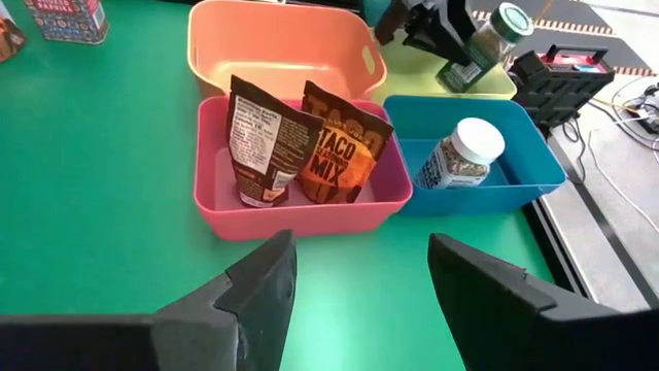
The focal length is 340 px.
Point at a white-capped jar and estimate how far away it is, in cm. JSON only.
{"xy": [456, 166], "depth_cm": 30.2}
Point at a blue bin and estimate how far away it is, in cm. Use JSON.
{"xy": [527, 174], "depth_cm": 39.5}
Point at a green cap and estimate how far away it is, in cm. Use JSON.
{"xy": [511, 22], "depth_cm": 35.0}
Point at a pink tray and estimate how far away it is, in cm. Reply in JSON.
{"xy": [239, 222], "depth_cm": 27.2}
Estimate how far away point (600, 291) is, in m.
1.401
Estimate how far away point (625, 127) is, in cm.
215.4
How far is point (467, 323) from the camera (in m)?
0.081
